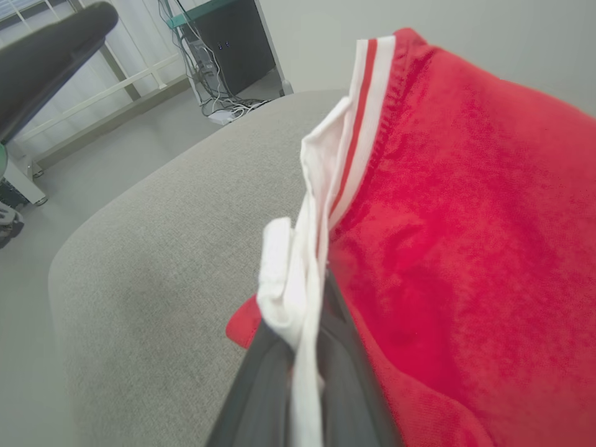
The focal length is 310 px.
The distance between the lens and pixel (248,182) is 31.1 centimetres.
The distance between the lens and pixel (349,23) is 77.1 centimetres.
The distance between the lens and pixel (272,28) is 95.9 centimetres.
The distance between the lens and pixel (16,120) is 11.9 centimetres.
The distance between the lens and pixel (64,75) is 12.9 centimetres.
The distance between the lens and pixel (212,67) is 165.1 centimetres.
